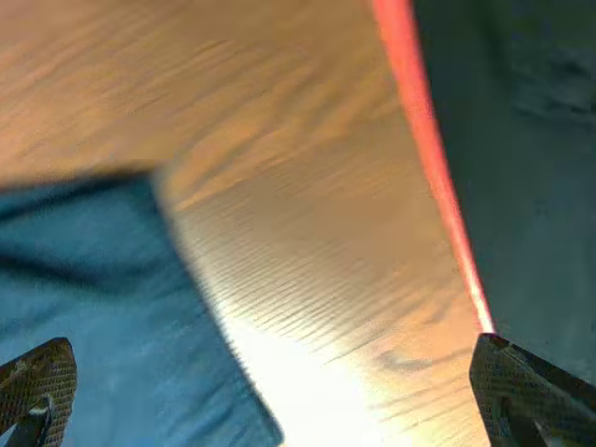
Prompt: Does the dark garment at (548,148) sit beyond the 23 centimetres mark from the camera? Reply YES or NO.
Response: YES.

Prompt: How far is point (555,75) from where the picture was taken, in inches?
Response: 12.6

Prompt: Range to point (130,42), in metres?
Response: 0.251

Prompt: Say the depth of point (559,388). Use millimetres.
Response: 71

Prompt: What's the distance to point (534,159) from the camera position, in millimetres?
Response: 331

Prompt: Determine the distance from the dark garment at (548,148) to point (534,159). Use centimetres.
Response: 1.4

